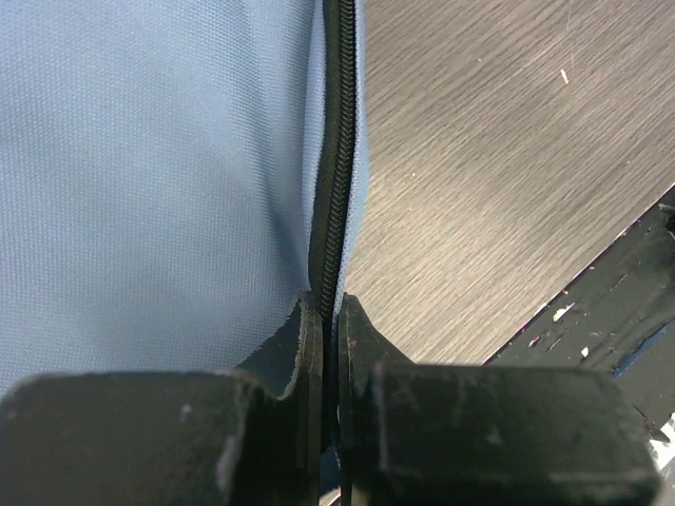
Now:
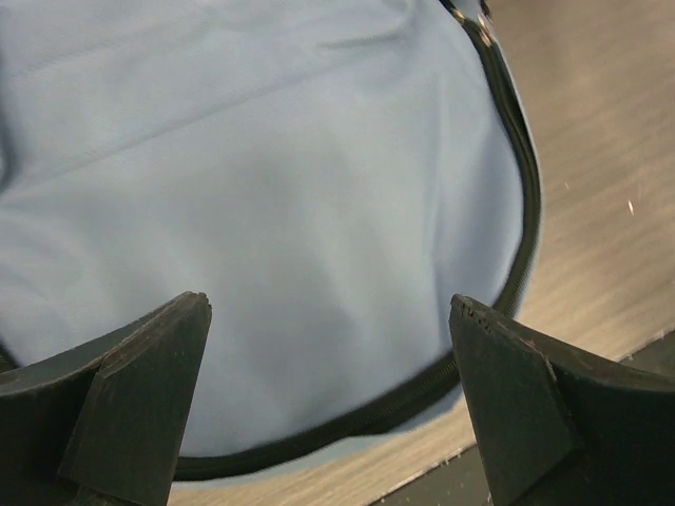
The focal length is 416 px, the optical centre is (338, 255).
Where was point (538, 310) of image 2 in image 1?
[470, 233]
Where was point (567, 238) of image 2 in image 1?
[492, 130]
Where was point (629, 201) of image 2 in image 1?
[560, 68]
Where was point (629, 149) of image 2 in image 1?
out of view
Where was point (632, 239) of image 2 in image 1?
[571, 117]
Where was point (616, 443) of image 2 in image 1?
on the gripper
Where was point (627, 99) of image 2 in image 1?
out of view
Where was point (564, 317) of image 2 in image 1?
[505, 235]
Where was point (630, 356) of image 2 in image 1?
[591, 267]
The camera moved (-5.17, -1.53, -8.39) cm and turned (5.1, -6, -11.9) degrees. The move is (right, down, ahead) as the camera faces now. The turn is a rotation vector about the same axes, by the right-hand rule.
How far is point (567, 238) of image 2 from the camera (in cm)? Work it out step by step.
In image 1: (492, 130)
Lens distortion: small
With the camera's turn undone = (492, 130) rotated by (-5.1, 6, 11.9) degrees = (560, 204)
Disparity in y = 204 - 238 = -34 px
Pixels from centre = 204 - 255 = -51 px
Depth = (focal length * move down - pixels from centre * move ahead) / disparity = (416 * (-1.53) - (-51) * (-8.39)) / (-34) = (-636.48 - 427.89) / (-34) = -1064.37 / (-34) = 31.3 cm
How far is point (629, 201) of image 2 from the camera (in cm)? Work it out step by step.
In image 1: (560, 68)
Lens distortion: small
With the camera's turn undone = (560, 68) rotated by (-5.1, 6, 11.9) degrees = (643, 155)
Disparity in y = 155 - 201 = -46 px
Pixels from centre = 155 - 255 = -100 px
Depth = (focal length * move down - pixels from centre * move ahead) / disparity = (416 * (-1.53) - (-100) * (-8.39)) / (-46) = (-636.48 - 839) / (-46) = -1475.48 / (-46) = 32.1 cm
